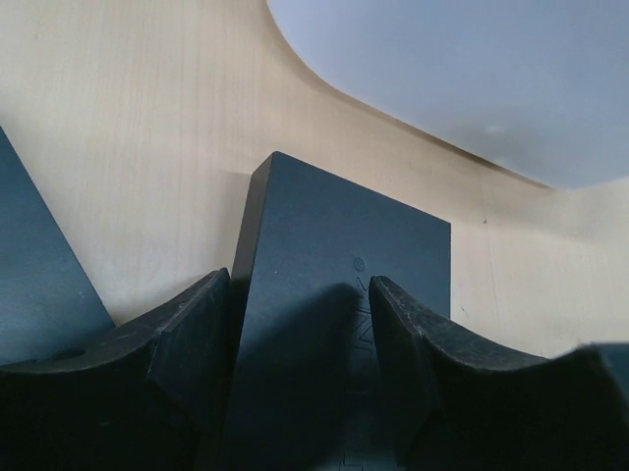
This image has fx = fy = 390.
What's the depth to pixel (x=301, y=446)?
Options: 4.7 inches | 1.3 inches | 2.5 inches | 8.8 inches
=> 4.7 inches
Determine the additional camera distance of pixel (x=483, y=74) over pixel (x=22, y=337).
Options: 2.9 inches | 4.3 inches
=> 2.9 inches
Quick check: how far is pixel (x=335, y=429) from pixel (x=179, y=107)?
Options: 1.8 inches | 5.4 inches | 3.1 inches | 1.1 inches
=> 5.4 inches
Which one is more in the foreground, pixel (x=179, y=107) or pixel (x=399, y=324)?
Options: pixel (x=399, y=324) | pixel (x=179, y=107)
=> pixel (x=399, y=324)
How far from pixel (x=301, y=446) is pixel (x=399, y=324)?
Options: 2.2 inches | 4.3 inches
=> 2.2 inches
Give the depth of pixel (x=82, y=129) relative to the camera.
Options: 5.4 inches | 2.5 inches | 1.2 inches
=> 5.4 inches
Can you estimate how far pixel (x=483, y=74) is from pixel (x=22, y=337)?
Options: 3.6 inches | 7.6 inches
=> 7.6 inches
